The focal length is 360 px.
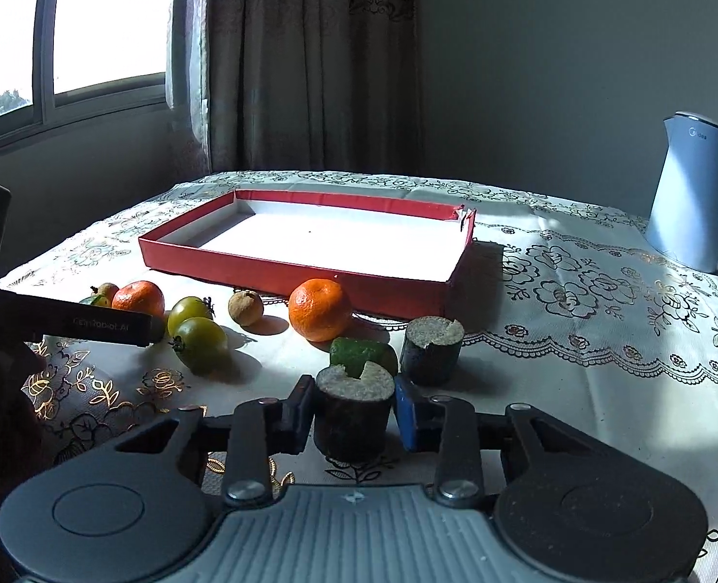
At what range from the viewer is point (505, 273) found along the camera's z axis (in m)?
0.336

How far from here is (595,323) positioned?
25.7 centimetres

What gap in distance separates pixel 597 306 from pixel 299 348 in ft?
0.867

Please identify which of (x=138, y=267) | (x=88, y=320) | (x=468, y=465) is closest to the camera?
(x=468, y=465)

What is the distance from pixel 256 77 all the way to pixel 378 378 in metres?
0.871

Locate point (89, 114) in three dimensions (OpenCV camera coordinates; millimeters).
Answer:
(-700, -467, 668)

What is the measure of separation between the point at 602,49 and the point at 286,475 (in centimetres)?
146.5

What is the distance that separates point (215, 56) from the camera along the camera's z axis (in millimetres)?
695

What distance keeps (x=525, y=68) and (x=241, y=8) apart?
96.0 cm

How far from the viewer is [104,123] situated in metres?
0.709

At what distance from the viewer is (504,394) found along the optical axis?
7.88 inches

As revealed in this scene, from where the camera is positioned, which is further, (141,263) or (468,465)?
(141,263)

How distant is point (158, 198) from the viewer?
24.70 inches

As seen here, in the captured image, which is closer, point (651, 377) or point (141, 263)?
point (651, 377)

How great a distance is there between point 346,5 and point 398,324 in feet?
3.542

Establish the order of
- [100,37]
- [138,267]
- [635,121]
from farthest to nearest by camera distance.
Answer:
1. [635,121]
2. [100,37]
3. [138,267]

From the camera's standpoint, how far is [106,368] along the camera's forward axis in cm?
19.9

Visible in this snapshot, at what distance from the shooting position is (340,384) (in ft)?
0.438

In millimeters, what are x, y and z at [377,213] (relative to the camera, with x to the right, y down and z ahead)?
(22, -93, 430)

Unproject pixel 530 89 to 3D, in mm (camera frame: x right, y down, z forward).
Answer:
(616, -725, 1049)

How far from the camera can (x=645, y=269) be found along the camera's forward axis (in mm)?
357

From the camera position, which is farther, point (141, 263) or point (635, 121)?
point (635, 121)

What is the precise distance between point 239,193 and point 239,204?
16mm
